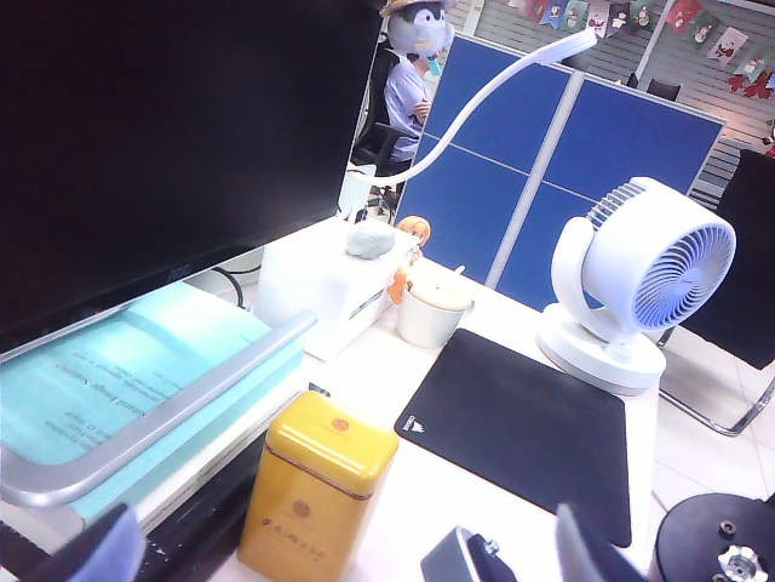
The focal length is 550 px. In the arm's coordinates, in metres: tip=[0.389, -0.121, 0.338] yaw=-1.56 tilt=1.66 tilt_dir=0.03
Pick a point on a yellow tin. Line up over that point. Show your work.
Yellow tin: at (317, 491)
Where the gripper would land: below the image
Gap right in the image ≈ -0.006 m
Gap up in the image ≈ 0.214 m
Image right, in the arm's axes = (cos(yaw), sin(yaw)) = (cos(-1.56), sin(-1.56)) = (0.011, -1.000)
Image up, in the arm's axes = (-sin(yaw), cos(yaw)) = (1.000, 0.011)
Move = gap right · image right + gap up · image up = -0.006 · (0.011, -1.000) + 0.214 · (1.000, 0.011) = (0.214, 0.008) m
Target = tip + move = (0.389, -0.121) + (0.214, 0.008) = (0.603, -0.113) m
Length of the move = √(0.214² + 0.008²) = 0.214 m
Lined up to begin with (within 0.02 m)? 0.214 ≥ 0.02, so no
